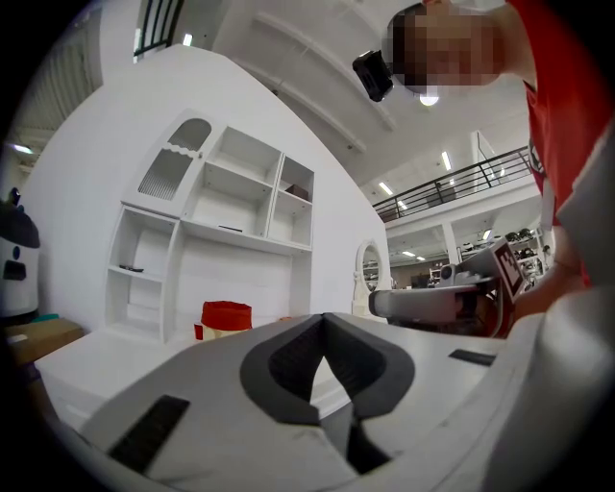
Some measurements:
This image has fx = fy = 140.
What depth would a depth sensor at the camera report for pixel x=277, y=126? Tell me briefly.
Answer:
Somewhere near 1147 millimetres.
What depth would a depth sensor at the camera report for pixel x=364, y=171? Tell me briefly.
Answer:
Somewhere near 4080 millimetres.
What depth would a depth sensor at the camera report for pixel x=434, y=196? Tell me briefly.
Answer:
Somewhere near 2842 millimetres.
What depth would a depth sensor at the camera report for pixel x=347, y=160? Tell me briefly.
Answer:
Somewhere near 4127 millimetres.
What depth would a depth sensor at the camera report for pixel x=330, y=288? Tell me briefly.
Answer:
Somewhere near 1194 millimetres.
What depth would a depth sensor at the camera report for pixel x=277, y=159? Tell me briefly.
Answer:
Somewhere near 861 millimetres.
What is the distance between pixel x=277, y=126 and pixel x=364, y=171, measured point to point? Tell me briefly.
Answer:
Roughly 3705 millimetres.
What's the range from the camera to pixel x=287, y=243? Tell me briefly.
Answer:
Around 759 millimetres.
